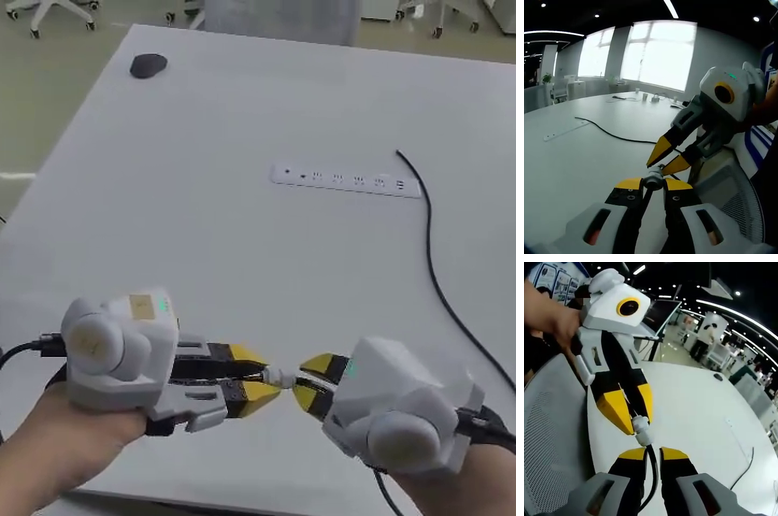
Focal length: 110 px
camera-to-surface at (685, 314) distance = 4.50 meters.
viewer distance to the surface at (705, 381) = 0.70 meters.
shallower of the surface at (688, 412) and the surface at (669, 342) = The surface at (688, 412).
sensor-to-surface at (631, 342) distance = 0.15 meters.
